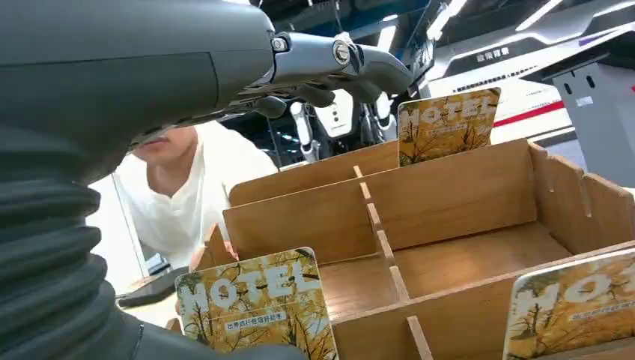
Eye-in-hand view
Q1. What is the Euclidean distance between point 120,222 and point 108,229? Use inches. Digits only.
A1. 1.2

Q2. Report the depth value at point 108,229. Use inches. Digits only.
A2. 21.5

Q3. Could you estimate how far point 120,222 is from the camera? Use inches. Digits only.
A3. 22.6

